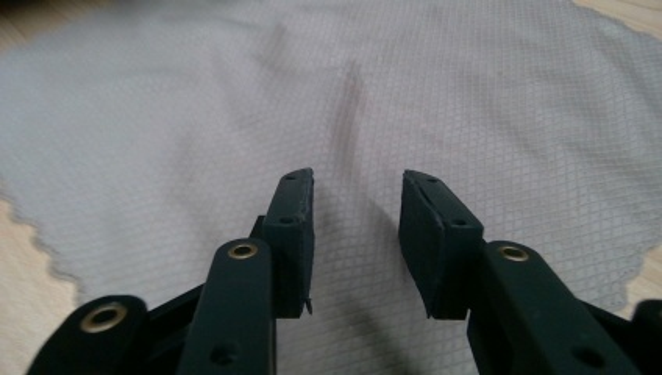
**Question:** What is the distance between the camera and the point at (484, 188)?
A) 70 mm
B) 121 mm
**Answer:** B

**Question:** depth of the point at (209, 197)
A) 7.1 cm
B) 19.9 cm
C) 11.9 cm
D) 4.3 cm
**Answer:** C

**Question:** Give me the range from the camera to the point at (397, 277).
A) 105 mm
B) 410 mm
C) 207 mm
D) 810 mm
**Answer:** A

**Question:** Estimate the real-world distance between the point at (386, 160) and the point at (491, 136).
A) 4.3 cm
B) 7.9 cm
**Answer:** A

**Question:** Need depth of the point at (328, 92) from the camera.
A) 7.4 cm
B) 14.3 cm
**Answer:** B

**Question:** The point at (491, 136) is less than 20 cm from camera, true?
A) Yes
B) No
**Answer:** A

